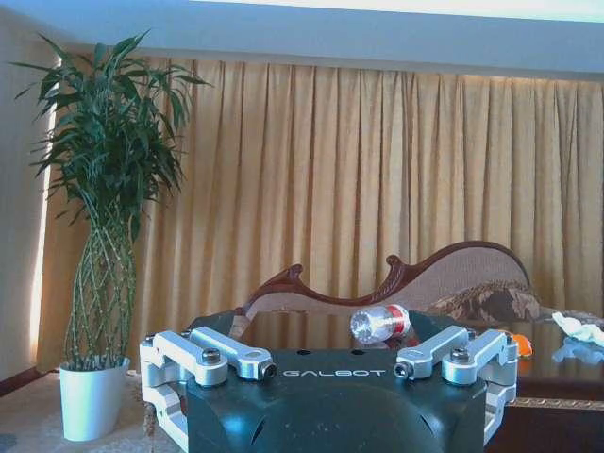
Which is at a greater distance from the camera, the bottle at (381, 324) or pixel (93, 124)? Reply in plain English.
Pixel (93, 124) is more distant.
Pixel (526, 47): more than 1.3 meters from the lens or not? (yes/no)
yes
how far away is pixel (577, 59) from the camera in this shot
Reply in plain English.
Approximately 2.46 meters.
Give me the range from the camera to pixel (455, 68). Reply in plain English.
That's 2.71 meters.
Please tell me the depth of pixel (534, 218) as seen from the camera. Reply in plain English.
Estimated at 2.73 meters.
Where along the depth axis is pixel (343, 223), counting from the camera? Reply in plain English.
Pixel (343, 223) sits about 2.65 meters away.
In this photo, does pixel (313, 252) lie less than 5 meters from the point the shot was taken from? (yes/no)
yes
